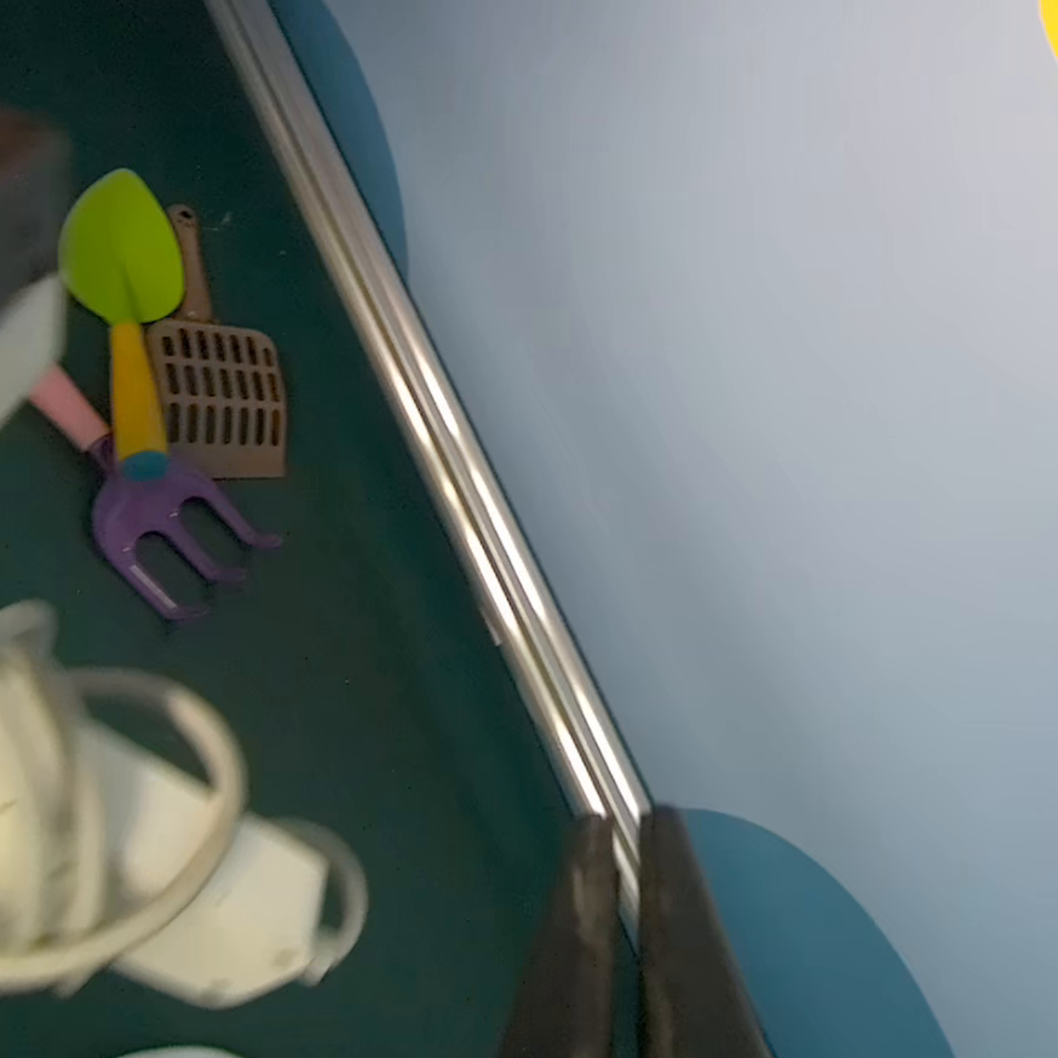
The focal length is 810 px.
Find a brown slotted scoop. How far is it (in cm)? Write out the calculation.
Pixel: (218, 364)
Edge pixels: (183, 206), (239, 477)
Size in pixels = √((239 − 183)² + (477 − 206)²) = 277 px
Actual size ≈ 20.1 cm
Depth = focal length × actual size / size in pixels = 810 × 20.1 / 277 = 58.8 cm
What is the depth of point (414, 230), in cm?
62.3
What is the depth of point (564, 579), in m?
0.592
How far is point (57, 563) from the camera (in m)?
0.435
